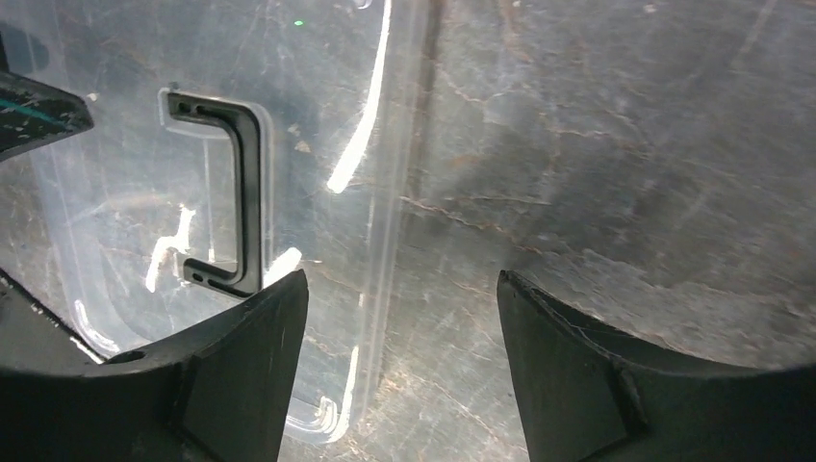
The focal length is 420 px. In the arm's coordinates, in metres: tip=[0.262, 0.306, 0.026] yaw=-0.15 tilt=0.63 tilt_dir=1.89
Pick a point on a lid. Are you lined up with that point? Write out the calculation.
Lid: pixel (191, 207)
Going straight down, the gripper lands at: (415, 260)
Offset right in the image ≈ -0.111 m
Offset up in the image ≈ 0.013 m
Image right, in the arm's axes = (cos(yaw), sin(yaw)) = (cos(-0.15), sin(-0.15)) = (0.989, -0.149)
Image up, in the arm's axes = (-sin(yaw), cos(yaw)) = (0.149, 0.989)
Move = offset right · image right + offset up · image up = -0.111 · (0.989, -0.149) + 0.013 · (0.149, 0.989) = (-0.108, 0.029) m
Goal = tip + move = (0.262, 0.306) + (-0.108, 0.029) = (0.154, 0.335) m
Length of the move = √((-0.108)² + 0.029²) = 0.112 m
Lined up (within 0.02 m)? 0.112 ≥ 0.02, so no
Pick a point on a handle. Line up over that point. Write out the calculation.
Handle: pixel (193, 110)
Going straight down, the gripper lands at: (415, 260)
Offset right in the image ≈ -0.085 m
Offset up in the image ≈ 0.058 m
Image right, in the arm's axes = (cos(yaw), sin(yaw)) = (cos(-0.15), sin(-0.15)) = (0.989, -0.149)
Image up, in the arm's axes = (-sin(yaw), cos(yaw)) = (0.149, 0.989)
Move = offset right · image right + offset up · image up = -0.085 · (0.989, -0.149) + 0.058 · (0.149, 0.989) = (-0.075, 0.070) m
Goal = tip + move = (0.262, 0.306) + (-0.075, 0.070) = (0.187, 0.376) m
Length of the move = √((-0.075)² + 0.070²) = 0.103 m
Lined up to begin with (within 0.02 m)? 0.103 ≥ 0.02, so no
